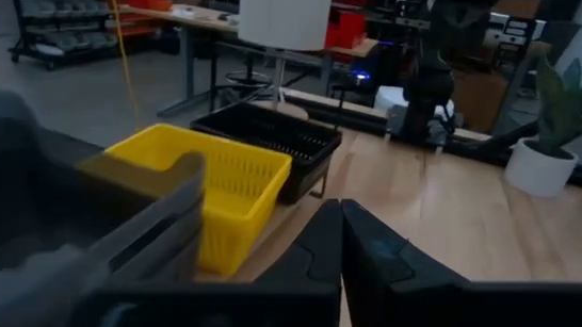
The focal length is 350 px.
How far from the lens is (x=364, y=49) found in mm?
2433

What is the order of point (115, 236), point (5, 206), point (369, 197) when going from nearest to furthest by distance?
point (115, 236) < point (5, 206) < point (369, 197)

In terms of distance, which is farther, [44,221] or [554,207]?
[554,207]

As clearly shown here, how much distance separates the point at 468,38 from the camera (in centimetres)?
43.4

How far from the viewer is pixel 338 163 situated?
598 mm

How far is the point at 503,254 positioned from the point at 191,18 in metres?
2.667

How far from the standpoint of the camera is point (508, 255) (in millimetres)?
421

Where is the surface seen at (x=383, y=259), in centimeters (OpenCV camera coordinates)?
(1.8, 1.9, 6.7)

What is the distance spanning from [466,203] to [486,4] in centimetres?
28.6

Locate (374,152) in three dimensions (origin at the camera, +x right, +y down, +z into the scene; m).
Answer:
(0.160, -0.020, 0.649)

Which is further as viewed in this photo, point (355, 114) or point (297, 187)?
point (355, 114)

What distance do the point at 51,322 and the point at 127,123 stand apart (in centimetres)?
264.3

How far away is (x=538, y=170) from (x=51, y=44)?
428.3 cm

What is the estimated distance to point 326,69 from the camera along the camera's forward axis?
305.4 cm

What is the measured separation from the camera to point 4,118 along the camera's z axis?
0.267m

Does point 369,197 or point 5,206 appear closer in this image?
point 5,206

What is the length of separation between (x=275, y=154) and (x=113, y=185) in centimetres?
14.2

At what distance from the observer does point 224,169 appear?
14.11 inches

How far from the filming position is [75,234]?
0.293 m

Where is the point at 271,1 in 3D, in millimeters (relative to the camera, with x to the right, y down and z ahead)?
(-31, -260, 552)

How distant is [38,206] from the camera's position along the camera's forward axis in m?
0.298

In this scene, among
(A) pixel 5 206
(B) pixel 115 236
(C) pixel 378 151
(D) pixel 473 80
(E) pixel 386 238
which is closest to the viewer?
(E) pixel 386 238

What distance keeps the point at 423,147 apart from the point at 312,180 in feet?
1.276
